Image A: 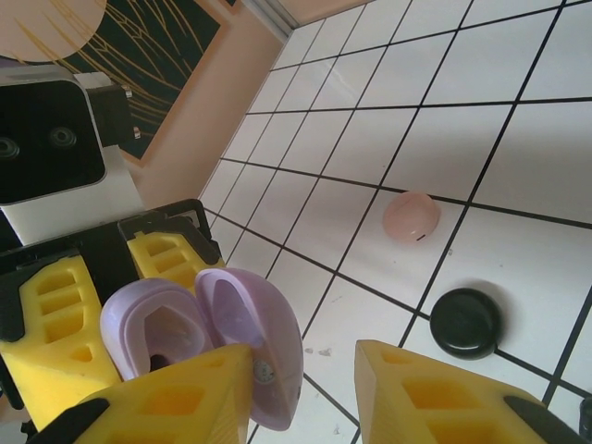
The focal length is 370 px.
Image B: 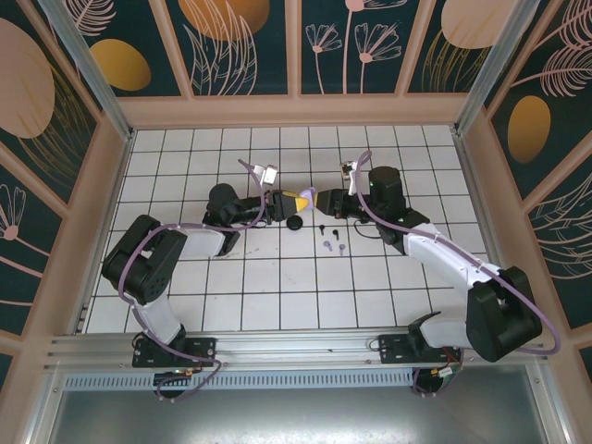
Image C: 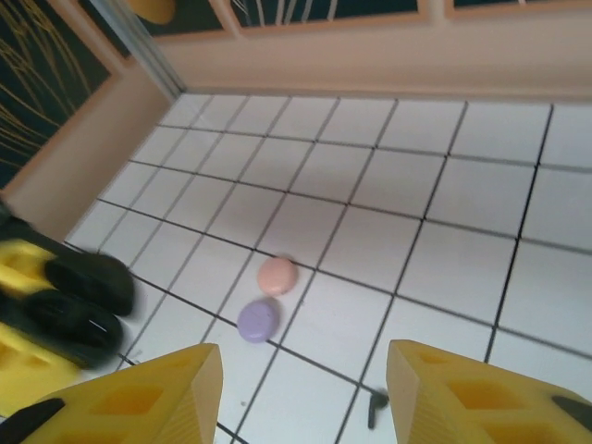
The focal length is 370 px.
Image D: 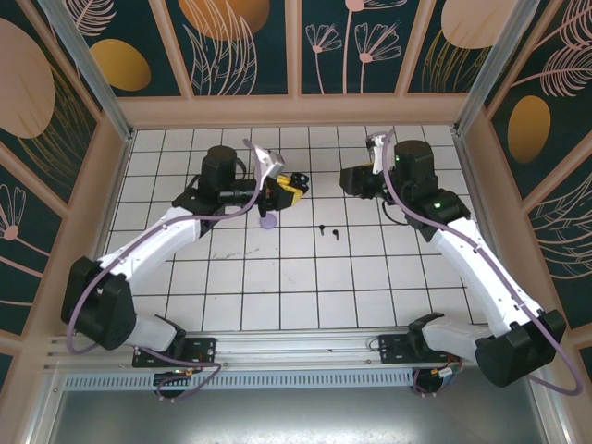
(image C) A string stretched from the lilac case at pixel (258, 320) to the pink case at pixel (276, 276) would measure 2.3 inches.
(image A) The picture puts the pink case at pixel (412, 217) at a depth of 12.3 inches.
